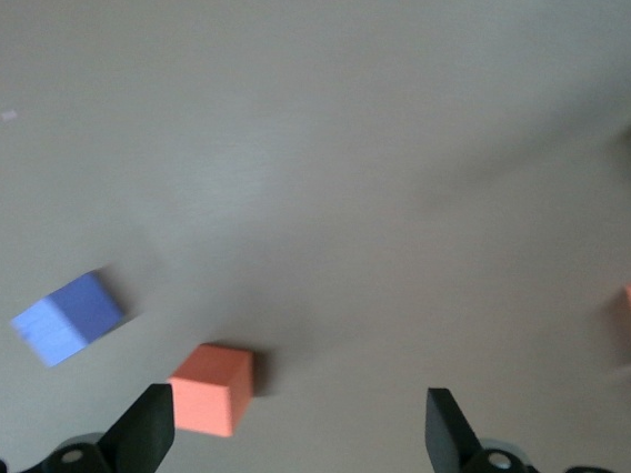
depth to pixel [171, 175] (mm): 413
pixel [572, 19] camera depth (mm): 307
pixel [537, 366] camera depth (mm): 391
greater camera distance (pixel [487, 140], pixel [93, 382]): pixel [93, 382]
closer: pixel [28, 402] or pixel [392, 23]: pixel [392, 23]
